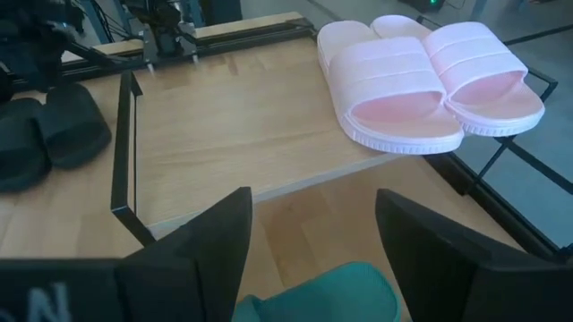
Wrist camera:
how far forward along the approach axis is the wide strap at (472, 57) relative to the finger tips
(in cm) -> 20.4
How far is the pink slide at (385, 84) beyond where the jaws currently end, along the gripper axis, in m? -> 0.177
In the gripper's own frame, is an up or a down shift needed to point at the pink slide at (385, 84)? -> up
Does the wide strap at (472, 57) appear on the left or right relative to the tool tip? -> right
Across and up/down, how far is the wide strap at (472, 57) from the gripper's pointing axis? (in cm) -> right: 17.4, up: 5.0
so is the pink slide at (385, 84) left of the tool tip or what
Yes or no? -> no
